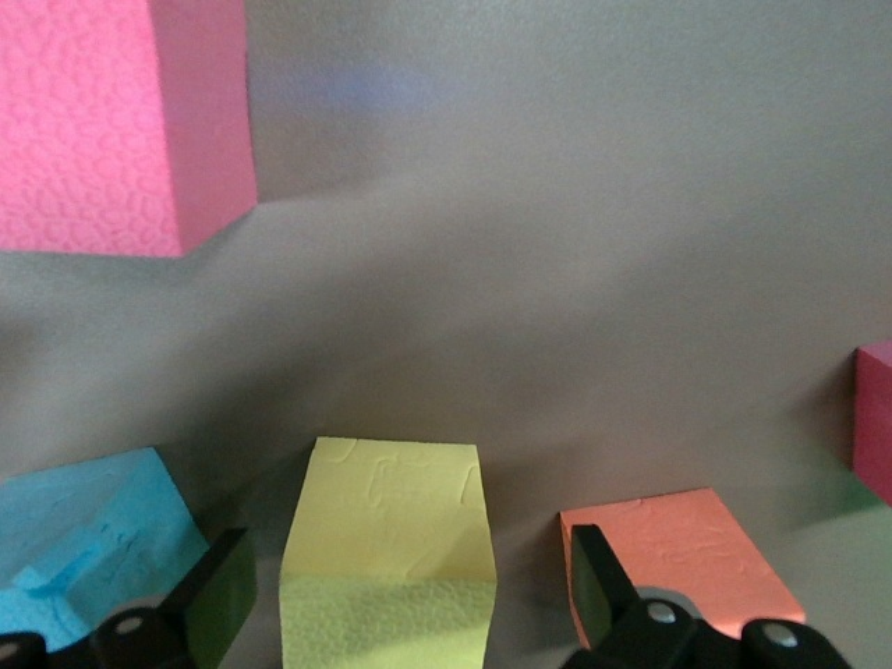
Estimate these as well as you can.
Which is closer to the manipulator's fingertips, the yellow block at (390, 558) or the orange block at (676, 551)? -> yellow block
